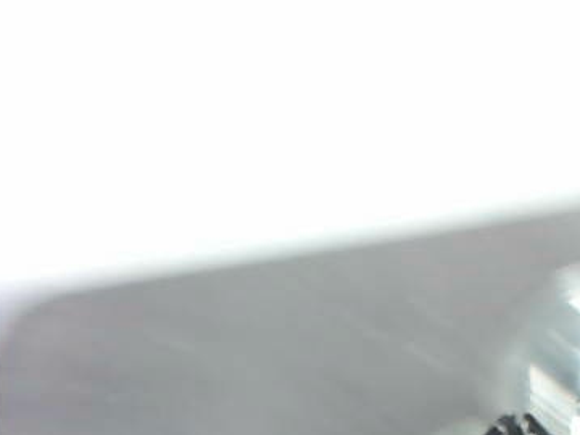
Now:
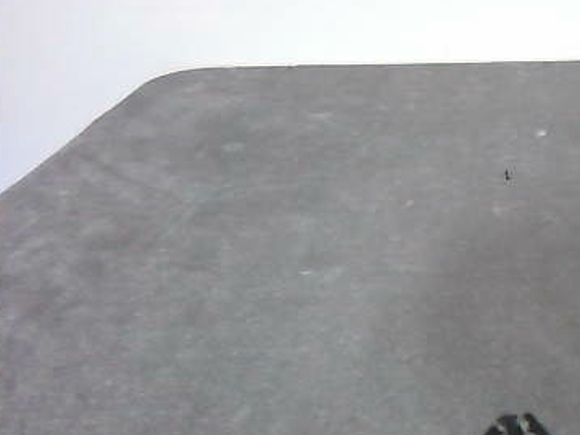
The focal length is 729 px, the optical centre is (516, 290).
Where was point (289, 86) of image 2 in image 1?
[149, 302]
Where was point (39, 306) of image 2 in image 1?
out of view
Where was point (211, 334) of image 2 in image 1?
out of view
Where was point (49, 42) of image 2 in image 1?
out of view
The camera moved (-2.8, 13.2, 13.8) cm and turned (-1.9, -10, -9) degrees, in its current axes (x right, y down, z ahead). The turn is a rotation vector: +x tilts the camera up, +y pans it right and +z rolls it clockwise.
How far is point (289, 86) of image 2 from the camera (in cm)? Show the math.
Match in image 1: (149, 302)
Lens distortion: small
Without the rotation = (149, 302) rotated by (1.9, 10, 9) degrees = (300, 234)
Parallax in y = 234 - 86 = 148 px
Pixels from centre = 234 - 290 = -56 px
Depth = (focal length * move down - pixels from centre * move ahead) / parallax = (729 * 13.2 - (-56) * 13.8) / 148 = (9622.8 - (-772.8)) / 148 = 10395.6 / 148 = 70.2 cm
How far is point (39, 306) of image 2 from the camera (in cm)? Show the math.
Match in image 1: out of view, so can't triangulate
Estimated depth ~ 38.8 cm
